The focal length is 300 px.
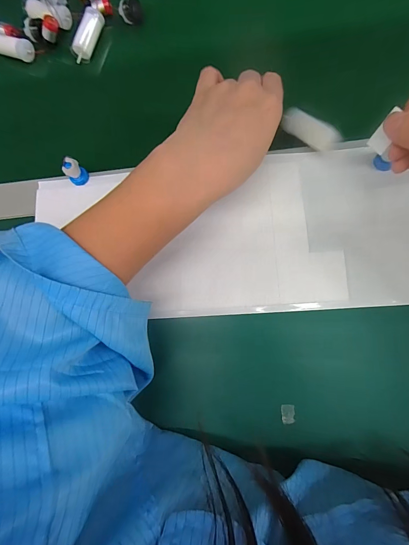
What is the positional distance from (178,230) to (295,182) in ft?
0.448

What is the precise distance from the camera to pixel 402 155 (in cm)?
21.6

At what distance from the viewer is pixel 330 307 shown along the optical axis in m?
0.263

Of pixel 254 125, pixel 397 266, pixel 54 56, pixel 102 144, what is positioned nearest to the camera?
pixel 254 125

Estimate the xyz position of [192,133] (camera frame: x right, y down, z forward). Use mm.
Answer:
(-8, -94, 204)

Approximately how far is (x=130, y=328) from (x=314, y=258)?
0.554ft

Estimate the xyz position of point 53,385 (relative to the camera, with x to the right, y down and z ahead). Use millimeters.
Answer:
(-86, 64, 172)

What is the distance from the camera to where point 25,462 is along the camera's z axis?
0.159 meters

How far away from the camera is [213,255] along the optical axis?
0.940ft

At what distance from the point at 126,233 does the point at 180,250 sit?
0.094 metres

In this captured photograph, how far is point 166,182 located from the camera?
19.8 centimetres

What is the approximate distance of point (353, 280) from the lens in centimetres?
26.5

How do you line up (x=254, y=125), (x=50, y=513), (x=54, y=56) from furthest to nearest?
(x=54, y=56), (x=254, y=125), (x=50, y=513)

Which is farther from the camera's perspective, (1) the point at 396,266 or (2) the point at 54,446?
(1) the point at 396,266

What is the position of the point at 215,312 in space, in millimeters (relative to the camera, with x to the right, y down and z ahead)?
(10, 37, 282)

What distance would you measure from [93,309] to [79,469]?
0.089m

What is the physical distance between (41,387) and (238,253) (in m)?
0.188

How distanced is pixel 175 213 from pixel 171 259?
0.087 meters

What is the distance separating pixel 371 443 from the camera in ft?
0.783

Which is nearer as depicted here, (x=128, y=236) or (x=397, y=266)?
(x=128, y=236)

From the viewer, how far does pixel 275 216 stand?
27.7 cm

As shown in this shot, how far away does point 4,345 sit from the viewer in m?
0.181

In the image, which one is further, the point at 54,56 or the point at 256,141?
the point at 54,56
